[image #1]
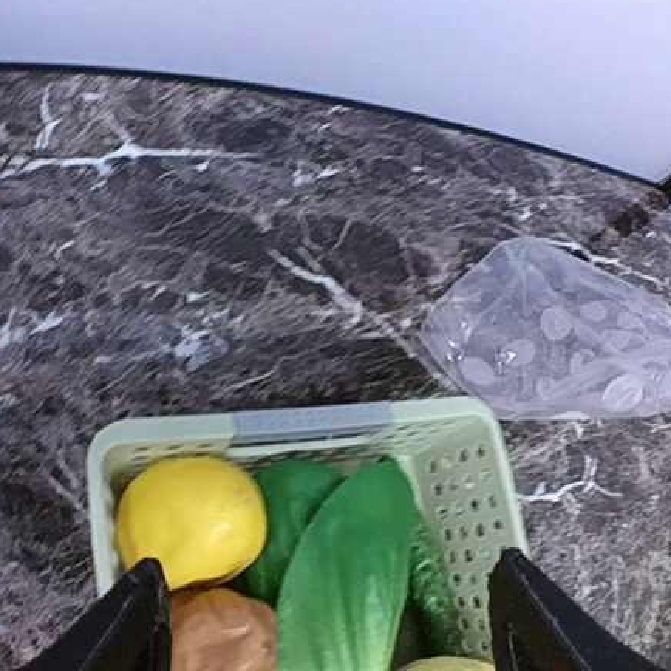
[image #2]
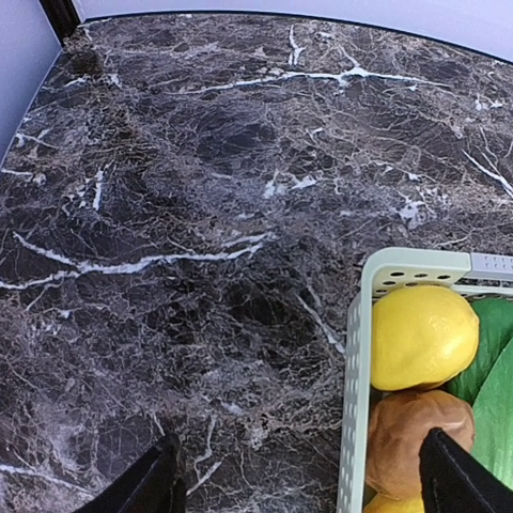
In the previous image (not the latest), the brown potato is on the left.
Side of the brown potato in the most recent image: right.
